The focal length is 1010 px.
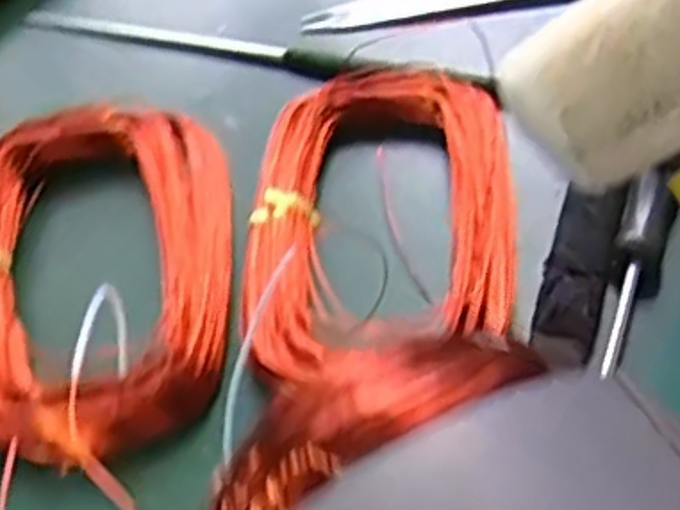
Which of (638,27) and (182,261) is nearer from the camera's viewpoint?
(638,27)

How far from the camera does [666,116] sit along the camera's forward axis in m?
0.266

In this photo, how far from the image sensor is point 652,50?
10.10 inches

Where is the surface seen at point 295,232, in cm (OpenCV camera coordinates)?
(-2.0, -1.0, 46.2)

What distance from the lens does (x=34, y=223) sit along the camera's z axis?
51.4 cm

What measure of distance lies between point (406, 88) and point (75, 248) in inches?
7.24

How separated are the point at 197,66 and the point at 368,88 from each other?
113mm

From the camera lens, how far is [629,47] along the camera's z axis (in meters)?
0.260

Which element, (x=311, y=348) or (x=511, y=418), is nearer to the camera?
(x=511, y=418)

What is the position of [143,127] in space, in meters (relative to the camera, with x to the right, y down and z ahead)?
(-0.095, -0.062, 0.494)

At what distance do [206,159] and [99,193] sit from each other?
60mm

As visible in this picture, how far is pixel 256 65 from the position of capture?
54.9cm

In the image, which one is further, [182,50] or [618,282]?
[182,50]

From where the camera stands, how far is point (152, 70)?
57.0 cm

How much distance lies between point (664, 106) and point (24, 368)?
0.291 m

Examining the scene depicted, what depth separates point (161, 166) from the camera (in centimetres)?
48.7

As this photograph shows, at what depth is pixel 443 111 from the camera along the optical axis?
1.618 ft

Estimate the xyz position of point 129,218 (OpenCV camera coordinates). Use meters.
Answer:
(-0.107, -0.019, 0.525)

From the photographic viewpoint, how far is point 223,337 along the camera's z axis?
0.453 meters

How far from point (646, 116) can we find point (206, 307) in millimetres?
244

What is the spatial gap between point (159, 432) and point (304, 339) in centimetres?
7.3

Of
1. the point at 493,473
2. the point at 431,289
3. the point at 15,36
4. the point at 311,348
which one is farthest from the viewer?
the point at 15,36

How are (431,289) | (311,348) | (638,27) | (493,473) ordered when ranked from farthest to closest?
(431,289)
(311,348)
(638,27)
(493,473)
